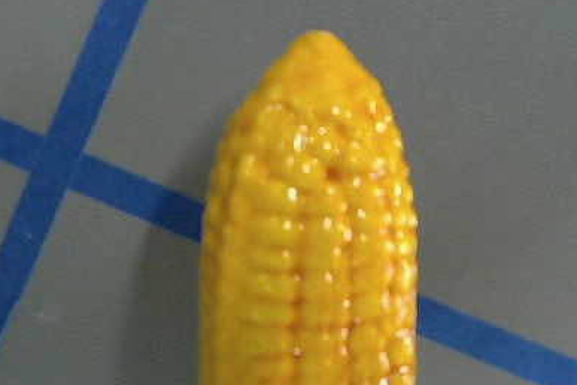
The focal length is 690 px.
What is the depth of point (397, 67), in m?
0.169
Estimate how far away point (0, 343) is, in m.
0.175
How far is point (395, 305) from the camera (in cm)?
12.4
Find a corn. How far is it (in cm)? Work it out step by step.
Location: (309, 251)
Edge pixels: (203, 251), (415, 251)
Span in pixels = 415 - 203 = 212 px
Real span ≈ 4.0 cm
Depth = focal length * real span / span in pixels = 690 * 4.0 / 212 = 13.0 cm
